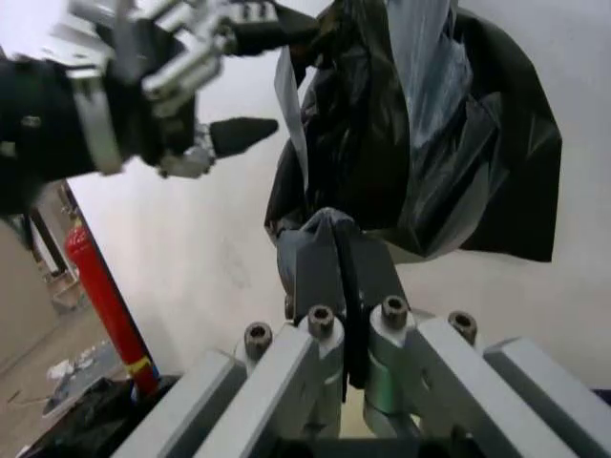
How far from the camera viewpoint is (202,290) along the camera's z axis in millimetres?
680

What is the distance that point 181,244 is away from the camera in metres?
0.658

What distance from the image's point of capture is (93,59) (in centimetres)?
17.0

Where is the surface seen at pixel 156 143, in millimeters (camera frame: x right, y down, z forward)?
(-91, -41, 196)

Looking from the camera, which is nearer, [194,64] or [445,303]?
[194,64]

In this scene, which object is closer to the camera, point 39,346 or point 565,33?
point 565,33

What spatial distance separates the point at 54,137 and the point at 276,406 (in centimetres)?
17.7

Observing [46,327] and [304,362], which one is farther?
[46,327]

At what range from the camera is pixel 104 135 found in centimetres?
17.6

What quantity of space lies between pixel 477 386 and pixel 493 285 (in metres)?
0.420

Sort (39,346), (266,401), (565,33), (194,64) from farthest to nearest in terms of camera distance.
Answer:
(39,346)
(565,33)
(194,64)
(266,401)

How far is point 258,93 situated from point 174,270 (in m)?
0.390

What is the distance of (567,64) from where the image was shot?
31.3 centimetres

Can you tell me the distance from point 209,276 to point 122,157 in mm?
481

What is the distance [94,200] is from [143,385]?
0.430m

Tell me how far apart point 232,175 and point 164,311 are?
1.281 feet

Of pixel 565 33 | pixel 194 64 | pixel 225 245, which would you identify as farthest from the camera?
pixel 225 245

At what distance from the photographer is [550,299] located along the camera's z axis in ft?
1.282

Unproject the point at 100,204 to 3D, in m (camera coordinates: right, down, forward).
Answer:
(-0.473, -0.045, 0.734)

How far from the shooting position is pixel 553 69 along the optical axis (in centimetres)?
31.8

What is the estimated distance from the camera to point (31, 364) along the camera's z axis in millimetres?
1669

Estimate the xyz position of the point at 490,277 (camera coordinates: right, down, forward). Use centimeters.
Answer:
(25.5, 4.7, 41.4)

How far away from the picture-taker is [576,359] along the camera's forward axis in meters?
0.401
